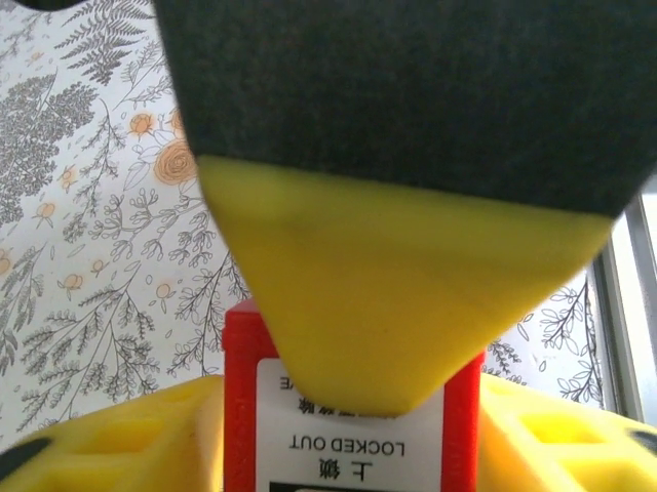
Operator: camera to the red padlock @ (244, 411) distance pls
Robot: 59 mm
Operator: Note to self: check how much farther point (638, 368) is from the camera than point (635, 48).
Robot: 158 mm
Operator: Could you estimate how far point (361, 243) is from the camera?
Robot: 33 mm
Operator: In terms of distance to the camera, which is greater: point (81, 111) or point (617, 435)?
Robot: point (81, 111)
Operator: Distance of point (377, 265) from the lens?
Robot: 34 mm
Operator: Could you estimate how far point (126, 134) is from the camera?
Robot: 306 mm
